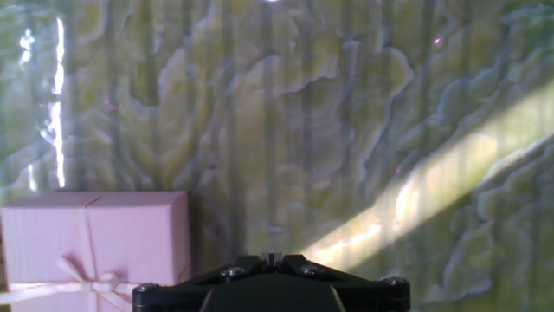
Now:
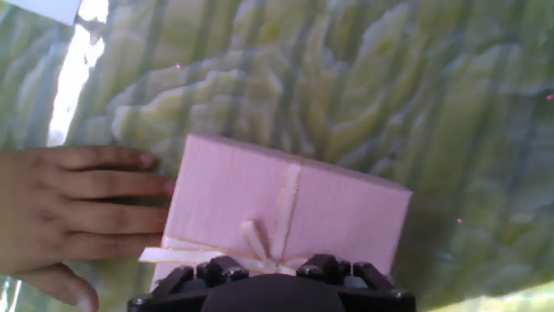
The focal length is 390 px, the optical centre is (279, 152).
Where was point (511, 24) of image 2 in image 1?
[267, 41]
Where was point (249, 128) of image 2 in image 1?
[96, 177]
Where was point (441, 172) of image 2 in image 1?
[252, 167]
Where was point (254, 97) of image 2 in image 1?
[91, 152]
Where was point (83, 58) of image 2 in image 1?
out of view
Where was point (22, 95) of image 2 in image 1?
out of view
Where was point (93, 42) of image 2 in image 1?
out of view
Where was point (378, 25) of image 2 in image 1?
[166, 72]
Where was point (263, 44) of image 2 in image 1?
[84, 111]
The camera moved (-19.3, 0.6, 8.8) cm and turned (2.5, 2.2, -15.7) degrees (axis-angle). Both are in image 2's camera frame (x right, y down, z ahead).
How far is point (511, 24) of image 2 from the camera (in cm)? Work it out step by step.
Match in image 1: (267, 41)
Lens distortion: small
Without the rotation = (267, 41) rotated by (-2.5, -2.2, 15.7) degrees = (280, 58)
Disparity in x = 280 - 511 = -231 px
Pixels from centre = 280 - 279 = 1 px
Depth = (focal length * move right - pixels from centre * move ahead) / disparity = (390 * (-19.3) - 1 * 8.8) / (-231) = (-7527 - 8.8) / (-231) = -7535.8 / (-231) = 32.6 cm
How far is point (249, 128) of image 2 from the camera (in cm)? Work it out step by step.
Match in image 1: (96, 177)
Lens distortion: small
Without the rotation = (96, 177) rotated by (-2.5, -2.2, 15.7) degrees = (75, 141)
Disparity in x = 75 - 249 = -174 px
Pixels from centre = 75 - 279 = -204 px
Depth = (focal length * move right - pixels from centre * move ahead) / disparity = (390 * (-19.3) - (-204) * 8.8) / (-174) = (-7527 - (-1795.2)) / (-174) = -5731.8 / (-174) = 32.9 cm
